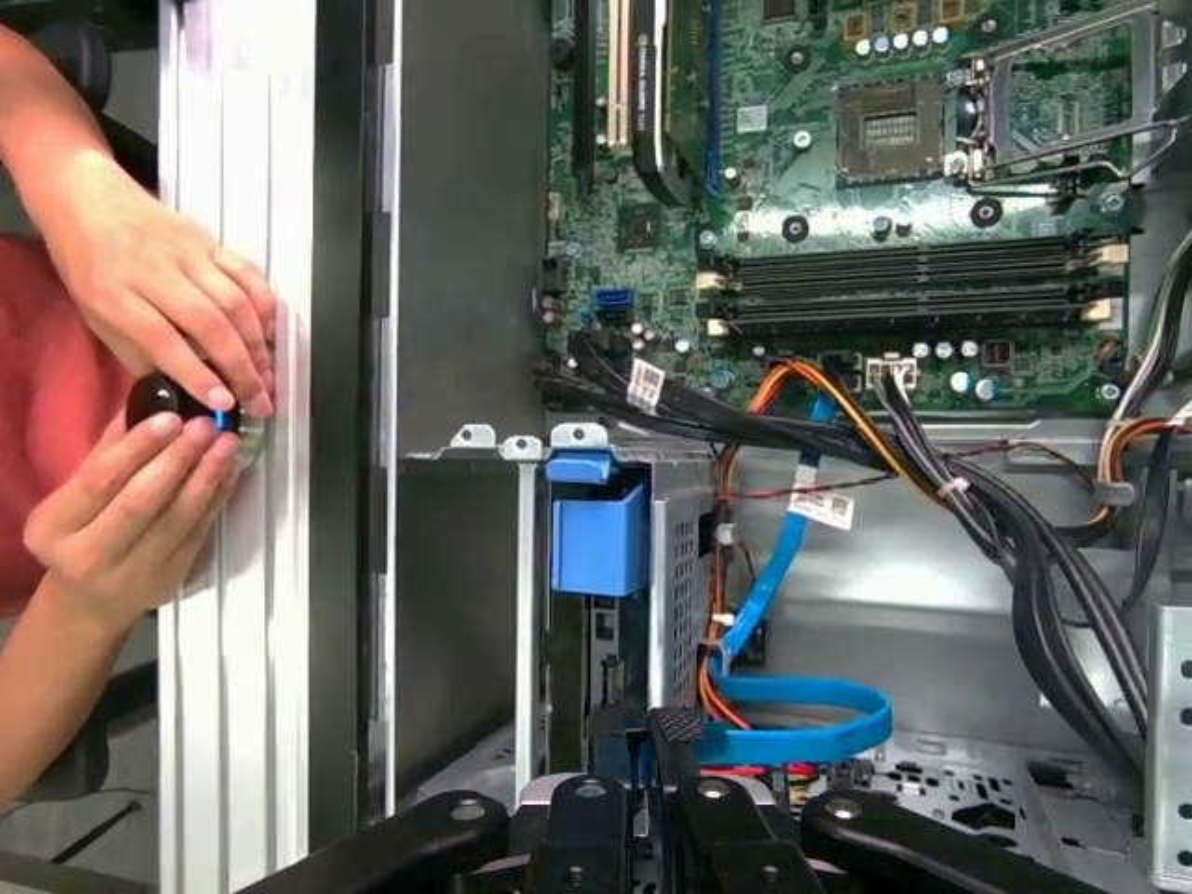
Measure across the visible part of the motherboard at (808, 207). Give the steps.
Real size: about 24.5 cm
Edge pixels: (546, 207), (1133, 207)
Size in pixels = 1133 - 546 = 587 px
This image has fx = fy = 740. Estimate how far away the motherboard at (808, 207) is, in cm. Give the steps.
Distance from the camera = focal length * real size / size in pixels = 740 * 24.5 / 587 = 30.9 cm
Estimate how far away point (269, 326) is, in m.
0.451
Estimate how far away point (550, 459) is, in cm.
21.3
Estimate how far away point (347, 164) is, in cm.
21.8
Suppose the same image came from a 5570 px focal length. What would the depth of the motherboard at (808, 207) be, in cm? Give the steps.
Distance from the camera = focal length * real size / size in pixels = 5570 * 24.5 / 587 = 232.5 cm
